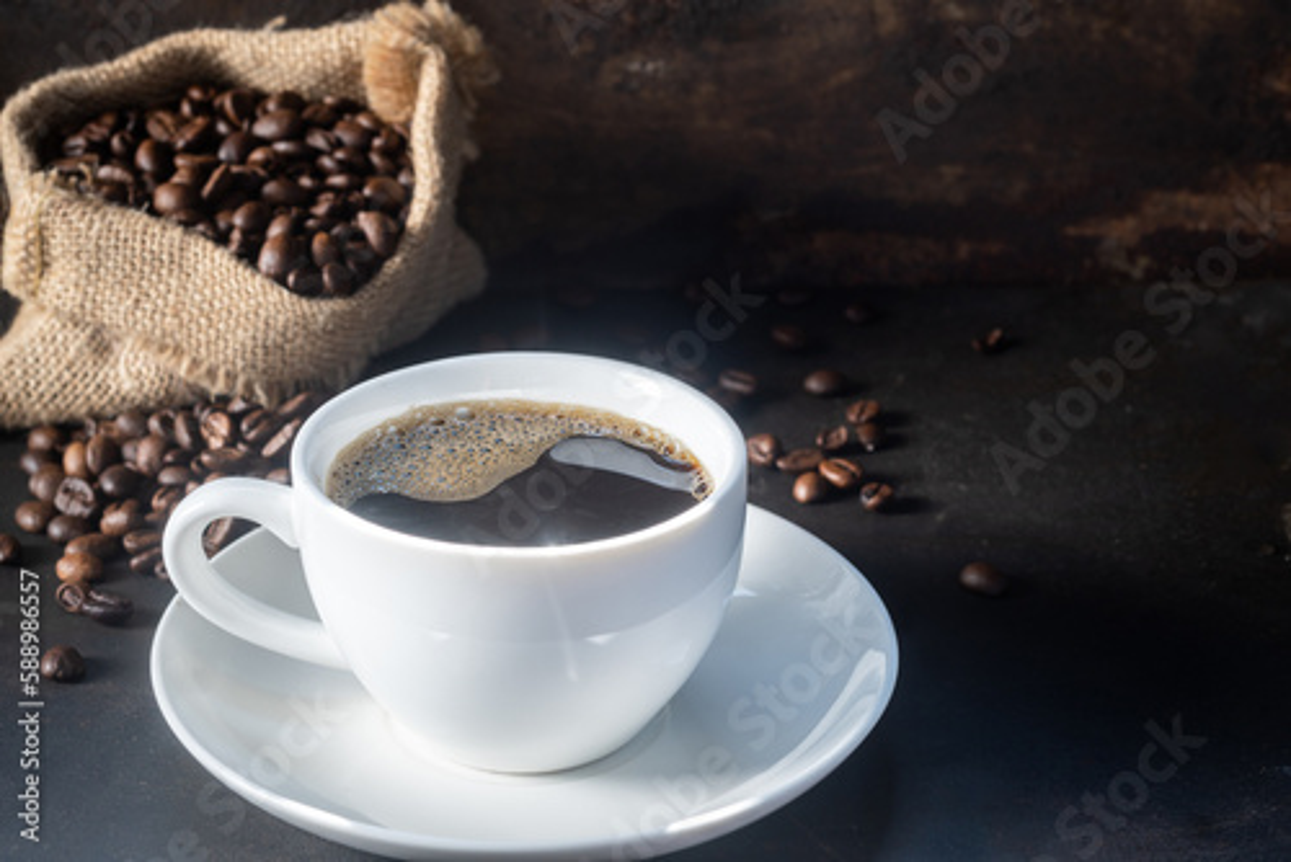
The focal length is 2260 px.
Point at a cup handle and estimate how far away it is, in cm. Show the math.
Position in the image: (220, 589)
Endpoints: (194, 491), (329, 667)
Size in the image = sqrt((329 - 194)**2 + (667 - 491)**2) = 222 px
Actual size ~ 4.5 cm
Depth = focal length * actual size / size in the image = 2260 * 4.5 / 222 = 45.8 cm
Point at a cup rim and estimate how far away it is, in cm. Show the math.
Position in the image: (535, 553)
Endpoints: (293, 455), (742, 465)
Size in the image = sqrt((742 - 293)**2 + (465 - 455)**2) = 449 px
Actual size ~ 9.0 cm
Depth = focal length * actual size / size in the image = 2260 * 9.0 / 449 = 45.3 cm
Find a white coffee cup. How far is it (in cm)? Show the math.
Position in the image: (478, 602)
Endpoints: (169, 566), (731, 581)
Size in the image = sqrt((731 - 169)**2 + (581 - 566)**2) = 562 px
Actual size ~ 11.0 cm
Depth = focal length * actual size / size in the image = 2260 * 11.0 / 562 = 44.2 cm
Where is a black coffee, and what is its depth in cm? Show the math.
Position in the image: (515, 473)
Endpoints: (329, 473), (708, 478)
Size in the image = sqrt((708 - 329)**2 + (478 - 473)**2) = 379 px
Actual size ~ 8.0 cm
Depth = focal length * actual size / size in the image = 2260 * 8.0 / 379 = 47.7 cm
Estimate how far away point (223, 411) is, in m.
0.638
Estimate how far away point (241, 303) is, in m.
0.640
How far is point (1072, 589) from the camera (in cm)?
57.2
